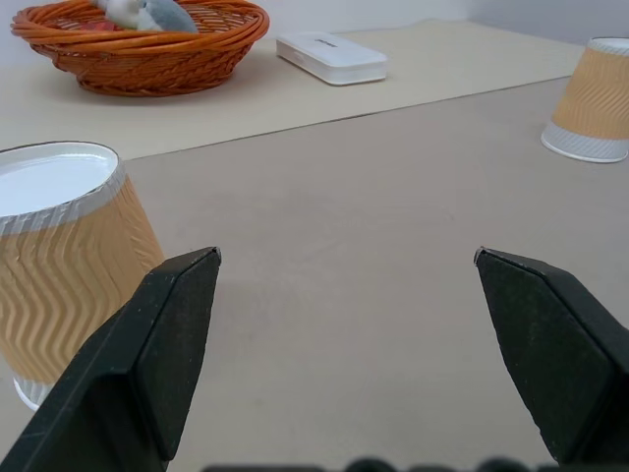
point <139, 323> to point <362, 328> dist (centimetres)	13.1
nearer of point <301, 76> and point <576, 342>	point <576, 342>
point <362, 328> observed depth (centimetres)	18.2
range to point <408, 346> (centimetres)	17.3
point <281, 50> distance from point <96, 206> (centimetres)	52.6
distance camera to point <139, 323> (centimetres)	6.4
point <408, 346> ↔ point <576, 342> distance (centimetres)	11.3
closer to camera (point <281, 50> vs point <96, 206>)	point <96, 206>
